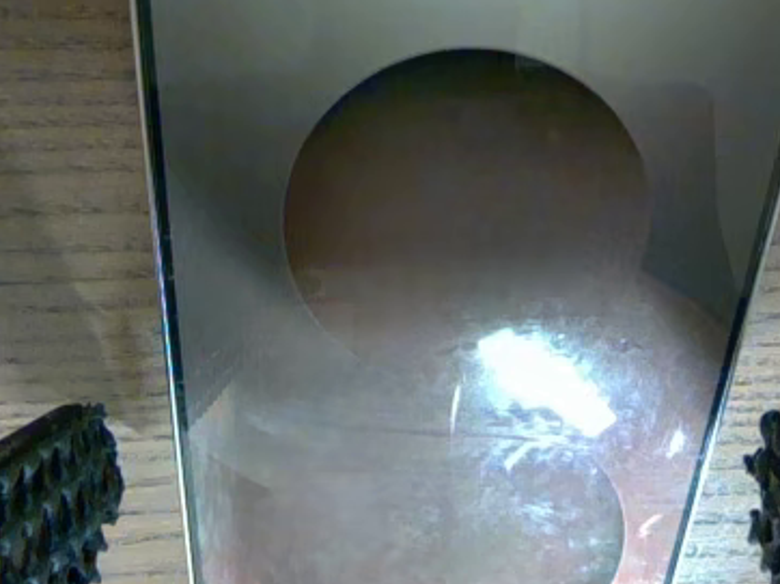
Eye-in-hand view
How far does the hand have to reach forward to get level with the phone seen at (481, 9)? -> 0.016 meters
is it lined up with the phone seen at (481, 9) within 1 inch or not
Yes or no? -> No
